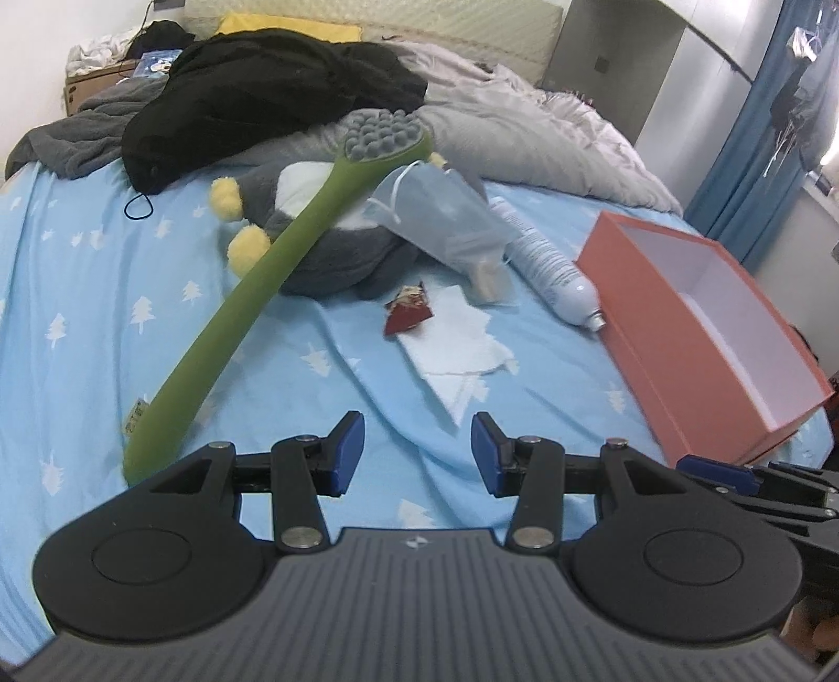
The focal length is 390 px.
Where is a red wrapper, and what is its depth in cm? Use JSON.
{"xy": [407, 316], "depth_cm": 36.4}
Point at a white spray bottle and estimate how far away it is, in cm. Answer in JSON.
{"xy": [546, 268], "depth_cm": 45.8}
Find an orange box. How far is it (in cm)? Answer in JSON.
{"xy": [682, 336], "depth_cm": 33.1}
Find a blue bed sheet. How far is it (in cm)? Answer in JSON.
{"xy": [95, 294], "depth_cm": 31.2}
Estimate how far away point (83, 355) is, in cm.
26.5
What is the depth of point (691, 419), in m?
0.313
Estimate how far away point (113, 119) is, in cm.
54.9
